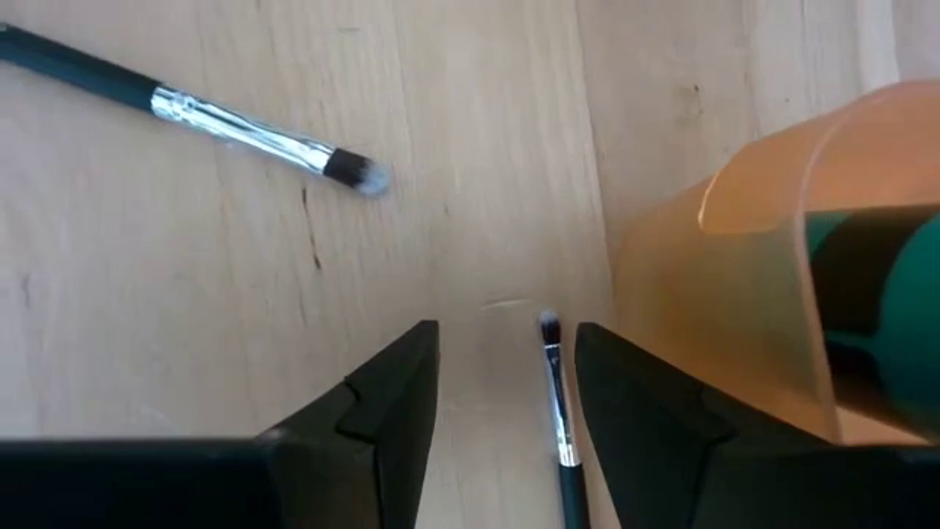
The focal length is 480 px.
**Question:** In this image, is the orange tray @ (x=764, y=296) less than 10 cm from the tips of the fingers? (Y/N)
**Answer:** Y

